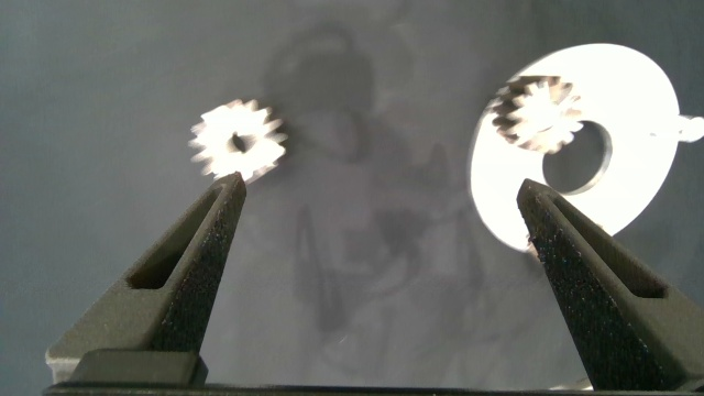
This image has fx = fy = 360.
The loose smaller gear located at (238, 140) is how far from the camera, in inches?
7.8 in, roughly.
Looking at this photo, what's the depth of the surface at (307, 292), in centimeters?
Depth: 25.6 cm.
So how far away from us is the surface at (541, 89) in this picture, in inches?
It's 7.5 in away.
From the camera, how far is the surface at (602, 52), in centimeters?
Roughly 21.4 cm.
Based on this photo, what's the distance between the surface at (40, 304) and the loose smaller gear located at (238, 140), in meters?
Straight line: 0.184 m.
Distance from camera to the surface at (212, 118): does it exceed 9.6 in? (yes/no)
no
